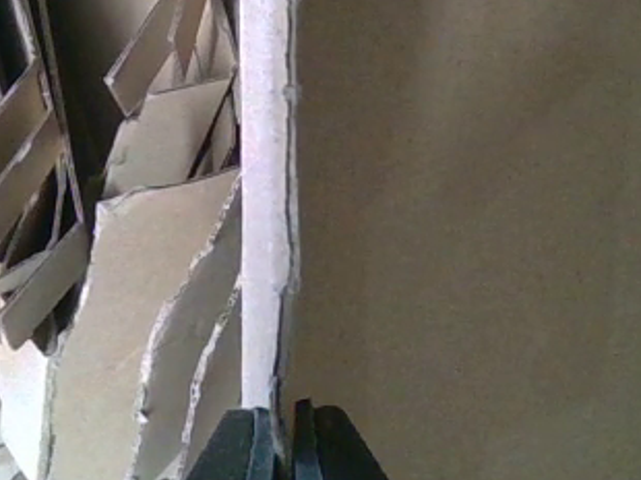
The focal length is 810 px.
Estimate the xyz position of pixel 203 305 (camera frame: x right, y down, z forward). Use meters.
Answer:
(-0.032, 0.017, 0.219)

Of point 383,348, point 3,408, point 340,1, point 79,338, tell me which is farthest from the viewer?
point 3,408

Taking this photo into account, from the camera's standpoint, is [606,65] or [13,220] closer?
[606,65]

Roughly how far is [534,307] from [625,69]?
0.150 ft

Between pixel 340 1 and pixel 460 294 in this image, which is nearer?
pixel 340 1

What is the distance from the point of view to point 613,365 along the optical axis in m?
0.16

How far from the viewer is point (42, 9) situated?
0.32m

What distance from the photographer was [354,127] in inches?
4.92

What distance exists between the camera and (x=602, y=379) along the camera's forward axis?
163mm

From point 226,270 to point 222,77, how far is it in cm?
7.0

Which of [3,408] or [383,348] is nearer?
[383,348]

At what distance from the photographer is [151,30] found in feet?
0.81

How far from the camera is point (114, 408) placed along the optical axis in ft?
0.95

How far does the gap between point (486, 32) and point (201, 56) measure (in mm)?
142

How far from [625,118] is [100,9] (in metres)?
0.24

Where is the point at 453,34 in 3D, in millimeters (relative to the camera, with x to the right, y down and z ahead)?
(21, -33, 128)

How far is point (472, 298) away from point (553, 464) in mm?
43

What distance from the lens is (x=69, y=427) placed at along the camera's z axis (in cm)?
29.0

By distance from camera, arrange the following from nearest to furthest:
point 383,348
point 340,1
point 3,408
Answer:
point 340,1 → point 383,348 → point 3,408

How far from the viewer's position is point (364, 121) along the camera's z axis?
12.5cm

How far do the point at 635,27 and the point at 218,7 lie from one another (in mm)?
144

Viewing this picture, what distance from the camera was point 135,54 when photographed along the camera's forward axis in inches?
9.66

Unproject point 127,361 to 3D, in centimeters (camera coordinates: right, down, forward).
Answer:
(-6.4, 4.0, 27.0)
